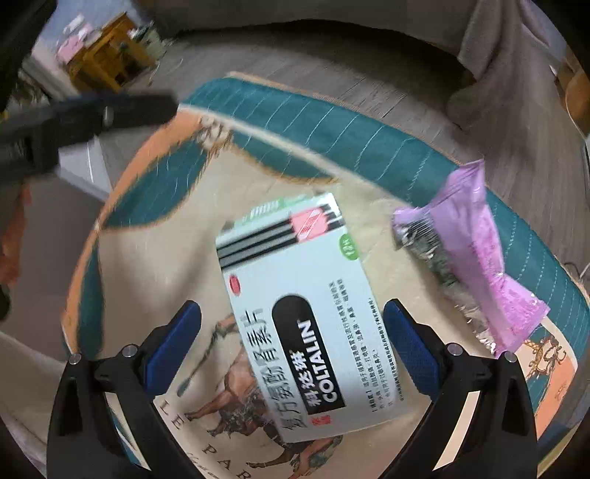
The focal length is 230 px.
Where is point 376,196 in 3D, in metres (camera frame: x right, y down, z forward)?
(0.049, -0.026, 0.123)

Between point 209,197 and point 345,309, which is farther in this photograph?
point 209,197

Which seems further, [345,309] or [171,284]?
[171,284]

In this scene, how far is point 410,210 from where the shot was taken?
11.3 centimetres

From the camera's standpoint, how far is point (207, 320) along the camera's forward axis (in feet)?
0.442

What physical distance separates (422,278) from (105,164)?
3.415 ft

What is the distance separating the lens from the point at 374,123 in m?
0.134

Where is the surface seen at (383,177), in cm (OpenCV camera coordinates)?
(5.5, -3.8, 12.3)

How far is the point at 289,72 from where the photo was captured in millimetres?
523

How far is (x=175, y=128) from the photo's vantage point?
7.39 inches

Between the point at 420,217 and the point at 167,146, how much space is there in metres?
0.222

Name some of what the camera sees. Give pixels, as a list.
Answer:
- medicine box (306, 306)

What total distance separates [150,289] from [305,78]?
24.04 inches

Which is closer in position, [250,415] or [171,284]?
[250,415]

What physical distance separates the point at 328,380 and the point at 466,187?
0.120 metres

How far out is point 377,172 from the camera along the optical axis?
126mm

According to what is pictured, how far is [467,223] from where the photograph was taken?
3.35 inches

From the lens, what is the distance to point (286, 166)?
14.6 centimetres
